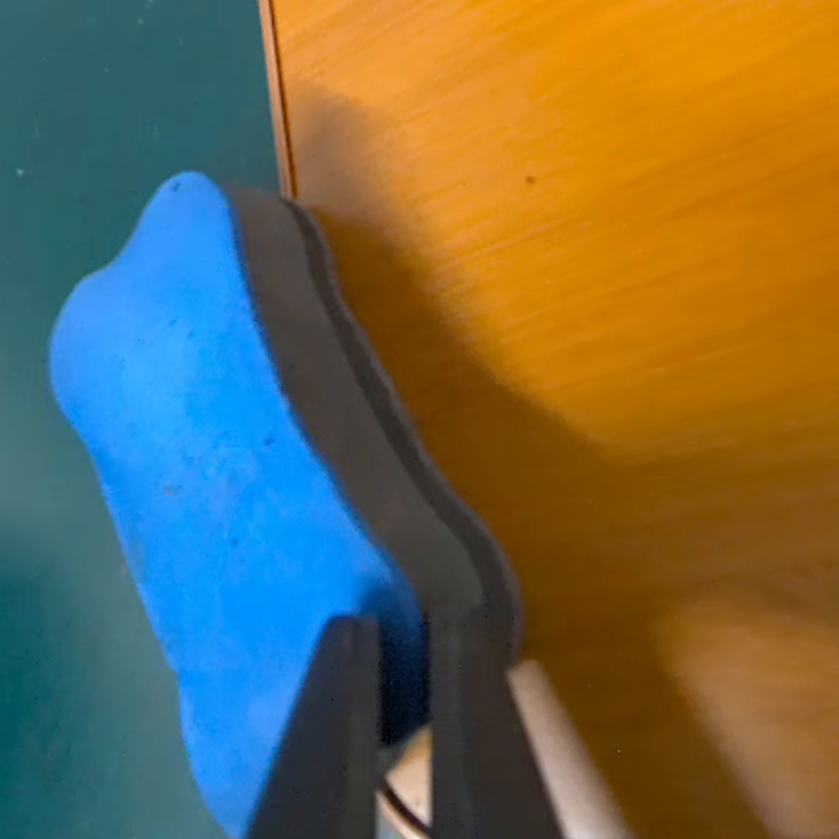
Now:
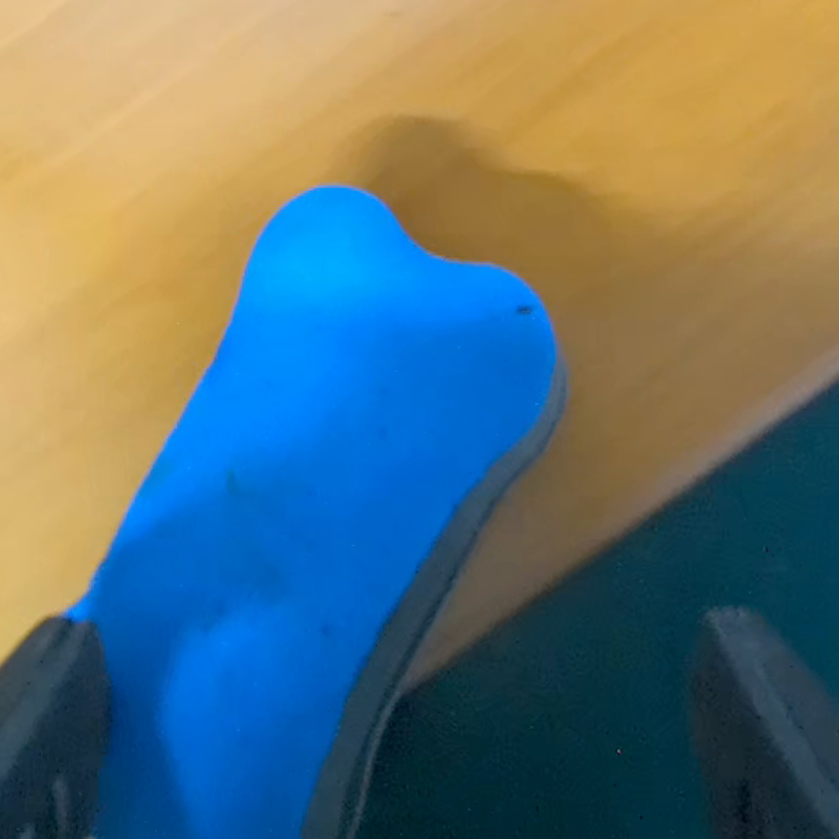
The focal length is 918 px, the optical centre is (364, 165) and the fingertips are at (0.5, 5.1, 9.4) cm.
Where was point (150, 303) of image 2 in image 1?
[745, 212]
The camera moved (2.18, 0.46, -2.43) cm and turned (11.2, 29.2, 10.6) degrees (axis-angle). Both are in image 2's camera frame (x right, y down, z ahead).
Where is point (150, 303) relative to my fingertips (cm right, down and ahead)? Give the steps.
In image 1: (745, 212)
Lens distortion: small
Corrected for the turn = (745, 212) rotated by (-11.2, -29.2, -10.6) degrees = (279, 363)
Shift in x = 279 − 150 = 129 px
Pixels from centre = 279 − 364 = -85 px
Depth = (focal length × move right − pixels from centre × move ahead) ÷ shift = (918 × 2.18 − (-85) × (-2.43)) ÷ 129 = (2001.24 − 206.55) ÷ 129 = 1794.69 ÷ 129 = 13.9 cm
Right of the camera ≈ -3.3 cm
Down from the camera ≈ 1.9 cm
From the fingertips = (right, down, depth) − fingertips = (-3.3, 1.9, 13.9) − (0.5, 5.1, 9.4) = (-3.8, -3.2, 4.5) cm
Between the fingers? no
